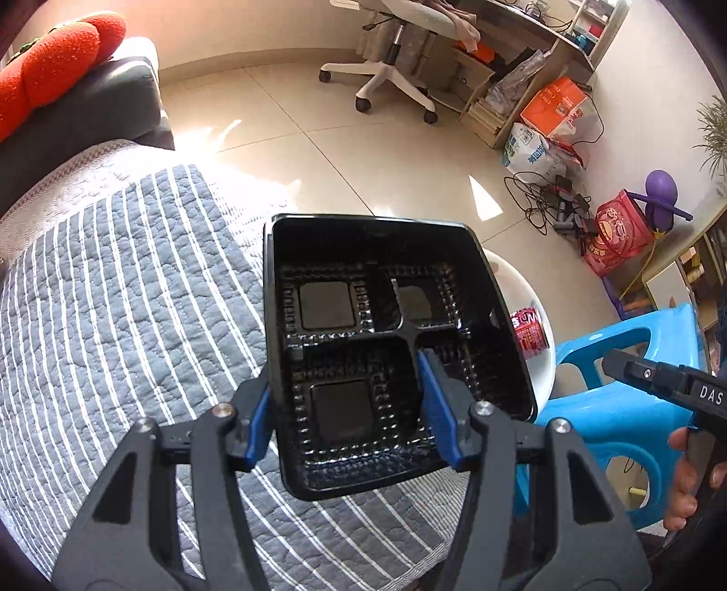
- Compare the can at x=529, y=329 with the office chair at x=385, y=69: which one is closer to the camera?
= can
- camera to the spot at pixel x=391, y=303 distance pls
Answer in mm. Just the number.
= 121
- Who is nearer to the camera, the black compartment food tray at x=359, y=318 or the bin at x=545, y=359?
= black compartment food tray
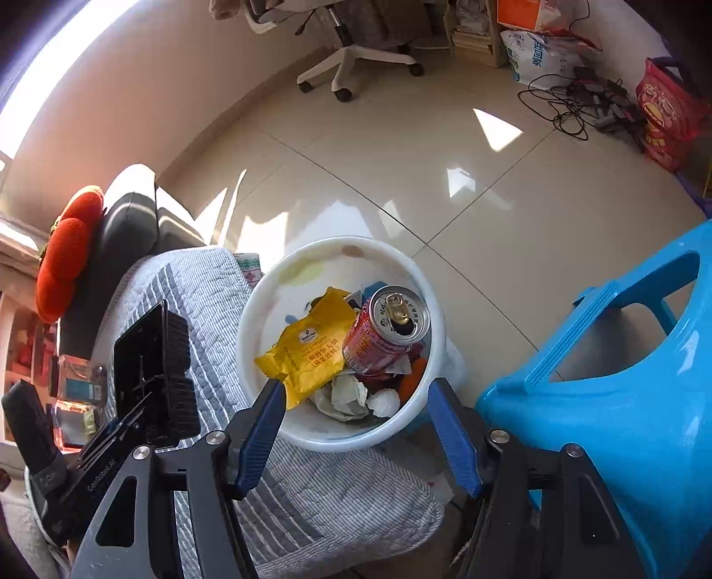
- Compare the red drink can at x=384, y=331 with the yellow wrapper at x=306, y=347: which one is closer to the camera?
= red drink can
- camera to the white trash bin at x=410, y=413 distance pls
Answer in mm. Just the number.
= 184
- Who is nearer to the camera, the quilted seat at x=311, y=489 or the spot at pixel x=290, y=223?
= quilted seat at x=311, y=489
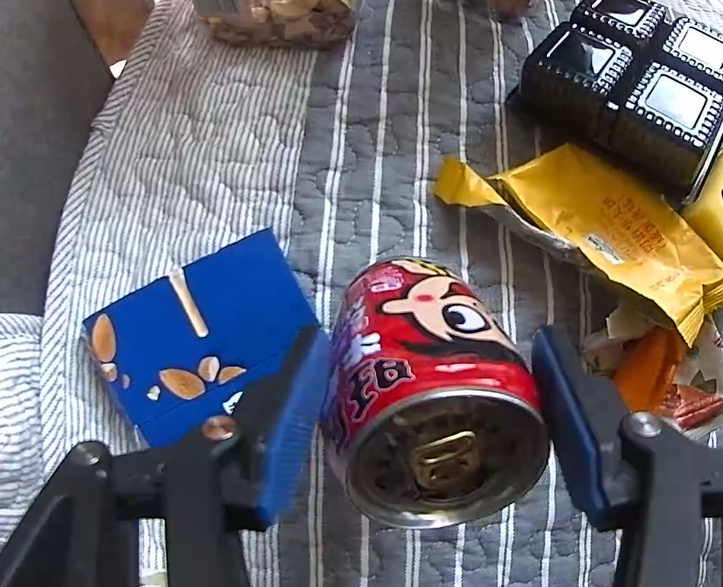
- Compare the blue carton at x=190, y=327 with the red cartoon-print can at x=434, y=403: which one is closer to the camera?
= red cartoon-print can
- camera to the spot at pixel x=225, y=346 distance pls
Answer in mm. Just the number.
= 178
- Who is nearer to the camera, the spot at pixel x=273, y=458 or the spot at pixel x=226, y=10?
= spot at pixel x=273, y=458
